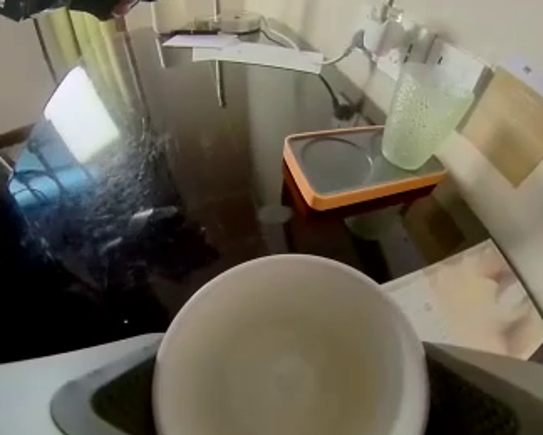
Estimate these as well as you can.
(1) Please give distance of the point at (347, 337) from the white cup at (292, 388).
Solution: 0.033 m
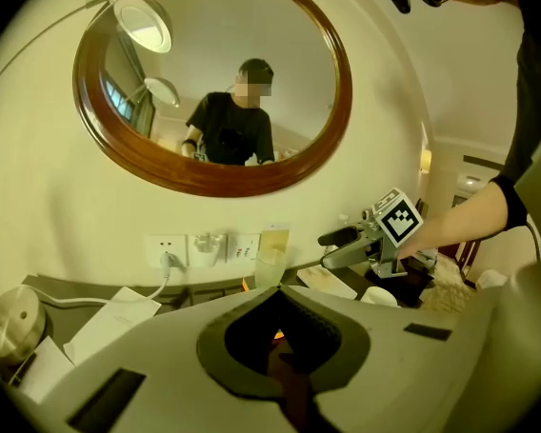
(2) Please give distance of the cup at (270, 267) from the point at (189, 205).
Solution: 0.232 m
